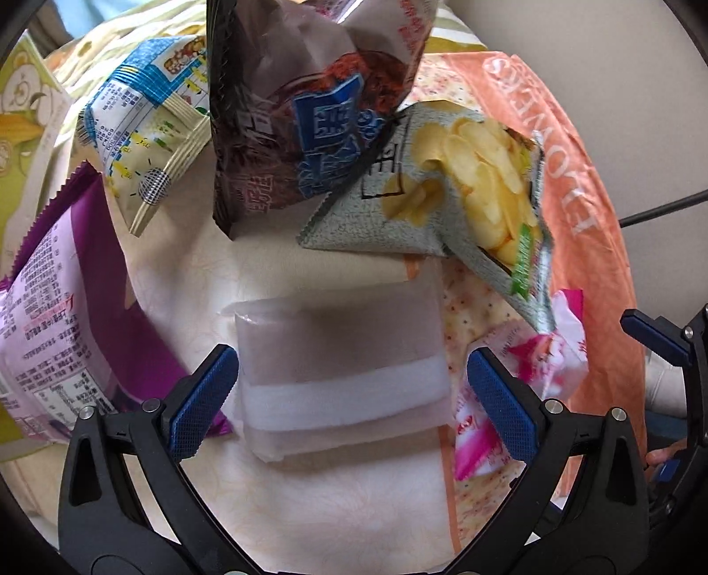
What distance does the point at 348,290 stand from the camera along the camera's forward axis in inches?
5.56

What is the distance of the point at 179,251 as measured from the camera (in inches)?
5.67

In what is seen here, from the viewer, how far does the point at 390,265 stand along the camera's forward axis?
15.4cm

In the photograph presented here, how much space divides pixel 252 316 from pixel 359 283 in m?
0.061

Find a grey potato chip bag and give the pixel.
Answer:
(443, 190)

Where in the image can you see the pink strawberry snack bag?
[531,376]

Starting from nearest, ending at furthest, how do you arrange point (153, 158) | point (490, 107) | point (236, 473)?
1. point (153, 158)
2. point (236, 473)
3. point (490, 107)

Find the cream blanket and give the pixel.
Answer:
(331, 509)

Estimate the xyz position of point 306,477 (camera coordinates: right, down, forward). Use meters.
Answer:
(-0.027, 0.119, 0.123)

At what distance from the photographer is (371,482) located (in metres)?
0.122

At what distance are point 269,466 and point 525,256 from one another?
0.172 meters

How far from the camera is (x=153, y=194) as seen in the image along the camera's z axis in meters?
0.101

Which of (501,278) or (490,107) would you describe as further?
(490,107)

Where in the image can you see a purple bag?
(57, 345)

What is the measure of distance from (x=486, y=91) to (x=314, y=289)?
0.232 m

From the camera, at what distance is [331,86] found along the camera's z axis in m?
0.066

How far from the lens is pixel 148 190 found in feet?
0.322

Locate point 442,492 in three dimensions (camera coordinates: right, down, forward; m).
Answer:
(0.055, 0.137, 0.121)

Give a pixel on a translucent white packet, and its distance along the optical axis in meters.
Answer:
(340, 376), 0.124 meters

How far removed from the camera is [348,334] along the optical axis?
13.1cm

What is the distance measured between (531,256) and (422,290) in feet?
0.202

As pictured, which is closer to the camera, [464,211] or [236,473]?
[464,211]
